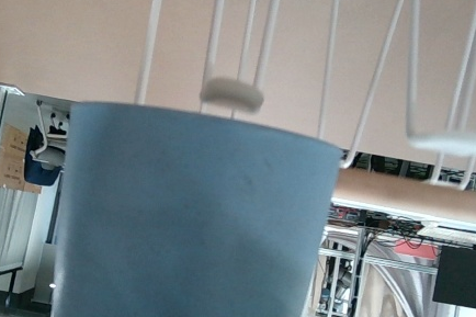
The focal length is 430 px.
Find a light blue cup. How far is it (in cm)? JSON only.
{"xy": [194, 213], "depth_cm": 8.6}
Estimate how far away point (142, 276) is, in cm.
8.9
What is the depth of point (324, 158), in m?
0.095
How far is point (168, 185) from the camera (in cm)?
8.5
